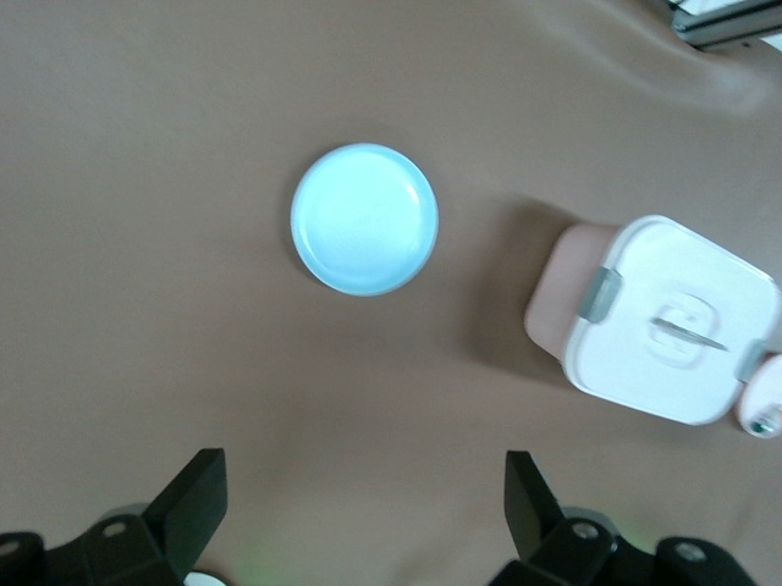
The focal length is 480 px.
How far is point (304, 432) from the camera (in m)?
0.657
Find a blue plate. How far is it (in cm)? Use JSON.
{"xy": [364, 220], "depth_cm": 60.2}
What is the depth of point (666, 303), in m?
0.602
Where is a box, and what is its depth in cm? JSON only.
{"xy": [666, 320], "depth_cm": 61.0}
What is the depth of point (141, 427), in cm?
58.4
